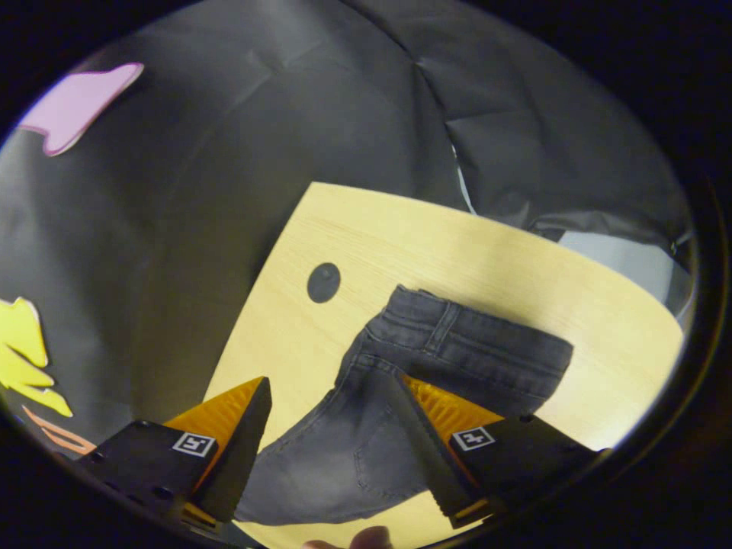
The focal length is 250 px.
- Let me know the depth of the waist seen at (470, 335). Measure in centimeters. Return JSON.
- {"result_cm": 18.2}
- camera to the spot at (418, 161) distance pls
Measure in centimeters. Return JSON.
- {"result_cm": 45.9}
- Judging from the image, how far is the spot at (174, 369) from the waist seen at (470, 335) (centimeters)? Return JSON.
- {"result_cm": 45.9}
